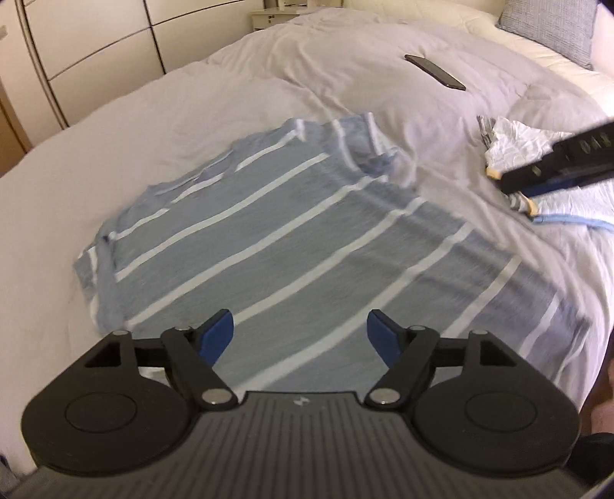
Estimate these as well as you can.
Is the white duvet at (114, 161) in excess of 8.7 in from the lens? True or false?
True.
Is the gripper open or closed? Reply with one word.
Open
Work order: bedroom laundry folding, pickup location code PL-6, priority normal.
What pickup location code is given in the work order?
The pickup location code is PL-6.
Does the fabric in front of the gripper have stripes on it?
Yes, light stripes.
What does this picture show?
A dark gripper is in front of a grey-blue striped garment spread out on a bed with pale bedding, with a dark phone lying farther back.
